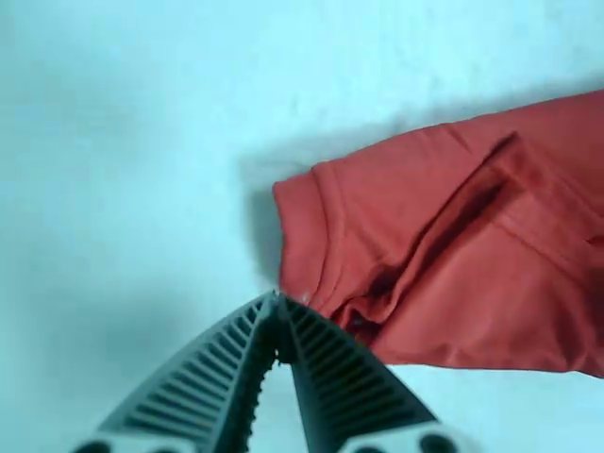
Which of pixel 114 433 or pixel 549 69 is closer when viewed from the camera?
pixel 114 433

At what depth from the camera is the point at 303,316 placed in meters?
0.119

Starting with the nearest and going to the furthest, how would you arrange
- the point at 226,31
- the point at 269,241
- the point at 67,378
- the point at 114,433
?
the point at 114,433, the point at 226,31, the point at 269,241, the point at 67,378

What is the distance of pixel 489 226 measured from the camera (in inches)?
7.25

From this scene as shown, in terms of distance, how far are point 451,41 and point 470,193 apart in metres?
0.063

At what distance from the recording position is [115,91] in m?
0.184

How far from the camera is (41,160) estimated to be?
196mm

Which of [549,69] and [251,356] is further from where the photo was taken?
[549,69]

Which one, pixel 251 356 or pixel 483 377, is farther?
pixel 483 377

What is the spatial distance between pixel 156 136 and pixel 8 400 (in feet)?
0.608

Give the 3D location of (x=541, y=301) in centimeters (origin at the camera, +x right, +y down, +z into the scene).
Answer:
(11.0, 3.5, 19.8)

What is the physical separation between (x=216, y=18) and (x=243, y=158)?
0.057m

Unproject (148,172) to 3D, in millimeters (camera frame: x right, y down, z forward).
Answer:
(-71, -25, 196)

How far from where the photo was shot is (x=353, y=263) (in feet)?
0.607

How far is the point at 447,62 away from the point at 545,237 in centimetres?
8.7

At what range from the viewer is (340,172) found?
0.172 meters

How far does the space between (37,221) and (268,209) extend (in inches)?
4.43

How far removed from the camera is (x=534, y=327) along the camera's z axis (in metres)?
0.201

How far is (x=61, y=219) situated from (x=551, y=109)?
226 mm

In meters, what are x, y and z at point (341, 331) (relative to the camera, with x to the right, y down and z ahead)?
(0.010, 0.027, 0.109)

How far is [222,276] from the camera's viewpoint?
0.700 feet

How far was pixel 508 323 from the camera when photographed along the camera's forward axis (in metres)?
0.199

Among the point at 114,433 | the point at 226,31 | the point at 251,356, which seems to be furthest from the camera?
the point at 226,31
